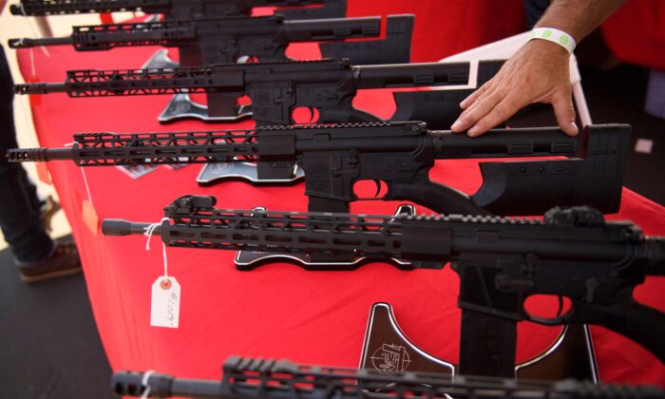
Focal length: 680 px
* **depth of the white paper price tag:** 87.8 cm
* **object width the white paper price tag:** 3.7 cm
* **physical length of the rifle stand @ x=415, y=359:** 28.6 cm
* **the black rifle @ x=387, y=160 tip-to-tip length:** 83.3 cm
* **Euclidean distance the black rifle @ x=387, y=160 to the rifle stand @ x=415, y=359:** 27.1 cm
